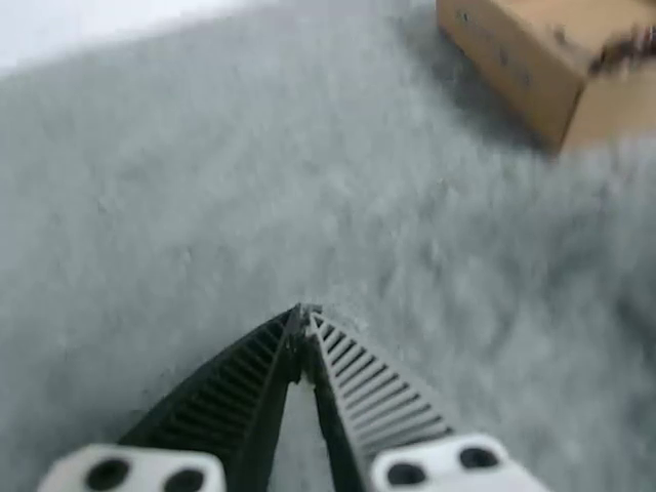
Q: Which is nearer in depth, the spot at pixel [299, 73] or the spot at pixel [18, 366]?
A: The spot at pixel [18, 366]
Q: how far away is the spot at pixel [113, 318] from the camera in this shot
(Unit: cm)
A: 21.8 cm
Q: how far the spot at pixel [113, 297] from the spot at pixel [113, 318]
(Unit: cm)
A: 1.2 cm
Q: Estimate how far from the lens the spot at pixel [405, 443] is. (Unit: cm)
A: 8.1 cm
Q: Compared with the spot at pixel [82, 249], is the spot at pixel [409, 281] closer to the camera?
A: Yep
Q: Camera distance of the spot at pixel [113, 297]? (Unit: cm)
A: 22.5 cm
